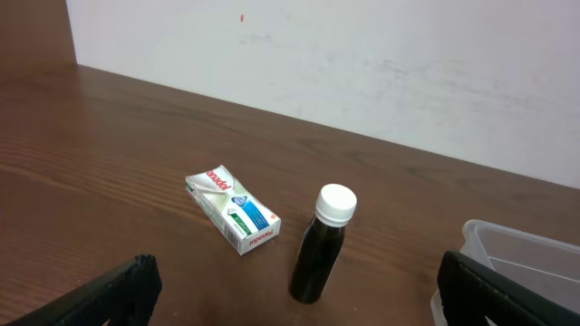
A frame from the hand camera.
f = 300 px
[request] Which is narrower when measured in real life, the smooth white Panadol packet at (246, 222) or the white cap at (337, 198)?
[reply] the white cap
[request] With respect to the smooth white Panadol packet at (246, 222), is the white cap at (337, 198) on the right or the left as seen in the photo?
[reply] right
